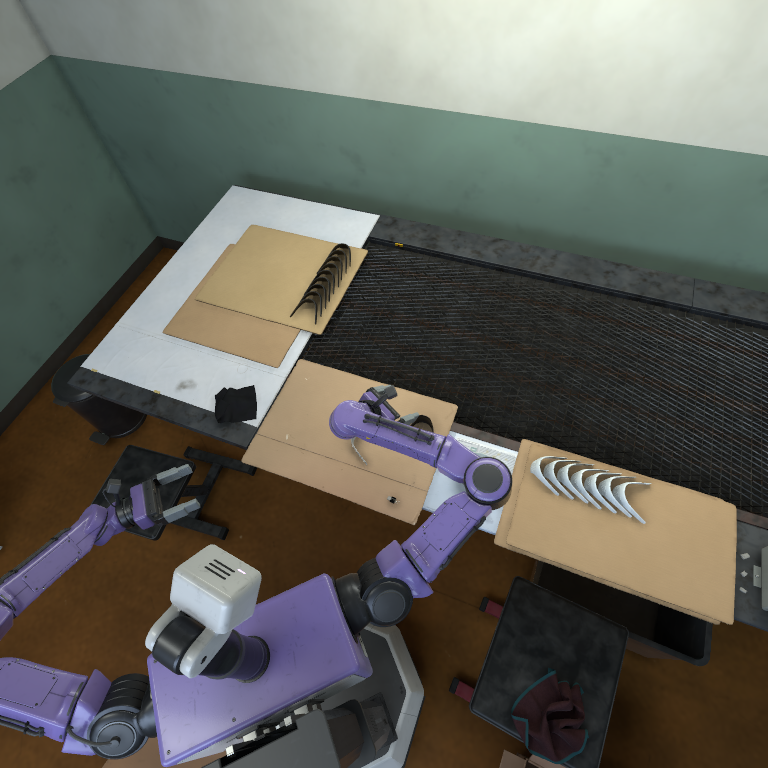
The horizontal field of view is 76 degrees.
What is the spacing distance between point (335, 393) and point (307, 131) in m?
1.152

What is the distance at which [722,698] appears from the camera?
1.649 m

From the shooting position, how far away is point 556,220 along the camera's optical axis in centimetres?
187.8

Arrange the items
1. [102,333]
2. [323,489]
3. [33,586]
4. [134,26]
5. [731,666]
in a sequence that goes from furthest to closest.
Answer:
[102,333]
[134,26]
[731,666]
[323,489]
[33,586]

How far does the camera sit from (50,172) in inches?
89.66

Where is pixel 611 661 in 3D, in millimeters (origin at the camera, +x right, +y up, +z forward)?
(630, -768, 1346)

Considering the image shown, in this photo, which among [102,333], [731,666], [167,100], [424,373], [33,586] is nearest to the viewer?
[33,586]

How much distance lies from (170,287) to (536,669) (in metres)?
1.752

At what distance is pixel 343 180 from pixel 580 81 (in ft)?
3.277

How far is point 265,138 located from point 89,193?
42.86 inches

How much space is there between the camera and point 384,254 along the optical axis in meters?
1.890

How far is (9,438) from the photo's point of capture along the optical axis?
2.394m

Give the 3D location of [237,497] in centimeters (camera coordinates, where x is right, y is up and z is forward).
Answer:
(-64.8, -50.2, 215.0)

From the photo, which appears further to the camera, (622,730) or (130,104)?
(130,104)

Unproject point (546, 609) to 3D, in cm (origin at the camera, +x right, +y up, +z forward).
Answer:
(47.6, -66.1, 142.6)

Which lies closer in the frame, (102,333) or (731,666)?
(731,666)

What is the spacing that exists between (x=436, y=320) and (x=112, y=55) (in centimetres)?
176.9

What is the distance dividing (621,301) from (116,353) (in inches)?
69.13

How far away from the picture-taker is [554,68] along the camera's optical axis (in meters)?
1.462

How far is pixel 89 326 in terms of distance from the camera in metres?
2.714

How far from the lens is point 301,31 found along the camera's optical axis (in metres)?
1.652

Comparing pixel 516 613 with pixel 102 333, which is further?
pixel 102 333

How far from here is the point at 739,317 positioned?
62.33 inches
